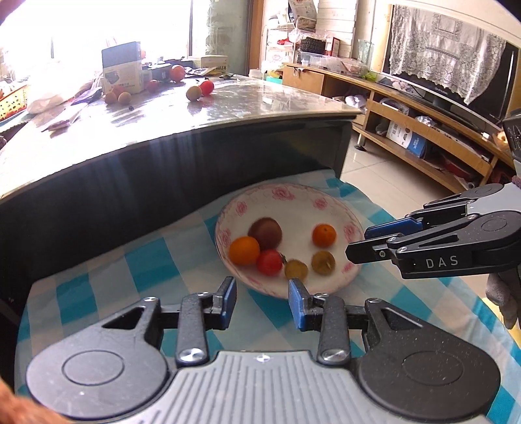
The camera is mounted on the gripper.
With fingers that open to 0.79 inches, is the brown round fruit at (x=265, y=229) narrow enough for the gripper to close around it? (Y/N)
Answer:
N
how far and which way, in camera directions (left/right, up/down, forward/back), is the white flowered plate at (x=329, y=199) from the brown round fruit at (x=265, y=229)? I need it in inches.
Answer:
right: 3.6 inches, then up: 1.6 inches, then forward: 2.5 inches
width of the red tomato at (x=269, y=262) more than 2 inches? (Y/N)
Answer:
N
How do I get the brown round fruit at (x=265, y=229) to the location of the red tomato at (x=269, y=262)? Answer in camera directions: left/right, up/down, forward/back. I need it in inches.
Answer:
right: 0.2 inches, then down: 1.4 inches, then back: 0.5 inches
